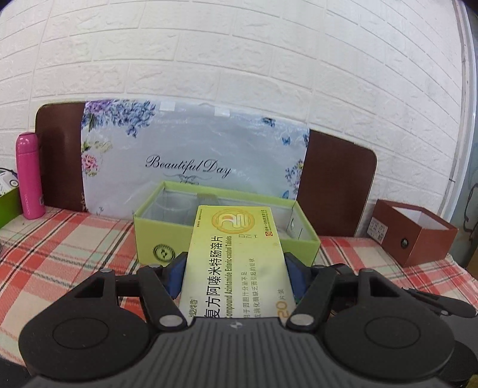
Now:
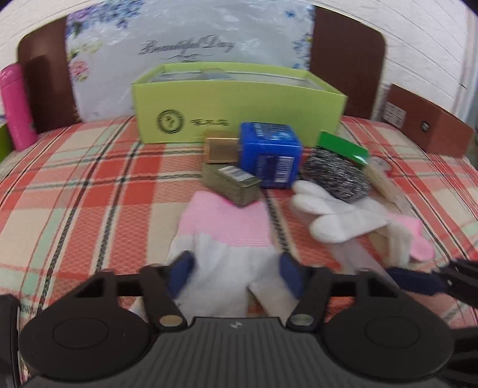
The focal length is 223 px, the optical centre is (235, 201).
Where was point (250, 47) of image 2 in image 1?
[244, 174]
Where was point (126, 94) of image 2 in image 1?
[129, 200]
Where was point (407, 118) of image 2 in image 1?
[388, 234]
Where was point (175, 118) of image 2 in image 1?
[168, 252]
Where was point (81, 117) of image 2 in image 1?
[87, 207]
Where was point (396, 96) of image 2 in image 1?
[381, 212]
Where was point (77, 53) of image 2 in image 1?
[89, 147]
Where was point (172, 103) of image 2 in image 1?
[166, 239]
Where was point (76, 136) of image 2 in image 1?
[81, 230]
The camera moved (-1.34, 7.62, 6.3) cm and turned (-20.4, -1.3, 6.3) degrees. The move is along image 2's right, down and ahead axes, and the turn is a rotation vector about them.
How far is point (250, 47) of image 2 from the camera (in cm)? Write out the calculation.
In image 1: (244, 174)
Lens distortion: too large to triangulate
Depth by eye ≈ 34.1 cm
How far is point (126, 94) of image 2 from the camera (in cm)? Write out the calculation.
In image 1: (129, 200)
Lens distortion: too large to triangulate
Depth by eye ≈ 36.4 cm
